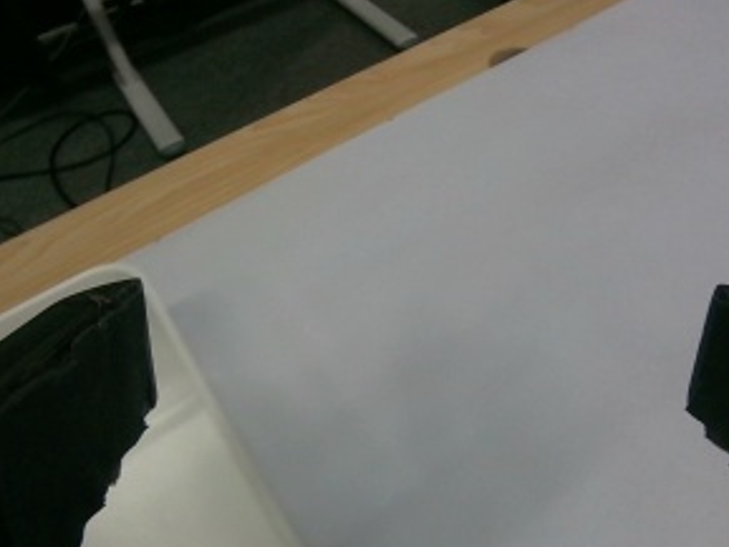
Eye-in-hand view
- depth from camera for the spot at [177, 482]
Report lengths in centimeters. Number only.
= 27.1
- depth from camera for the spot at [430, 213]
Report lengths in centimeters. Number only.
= 36.9
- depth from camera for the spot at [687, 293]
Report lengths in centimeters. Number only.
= 31.3
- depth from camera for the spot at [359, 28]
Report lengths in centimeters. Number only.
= 172.6
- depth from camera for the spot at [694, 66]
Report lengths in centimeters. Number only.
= 44.1
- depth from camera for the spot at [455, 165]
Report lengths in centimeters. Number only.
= 39.6
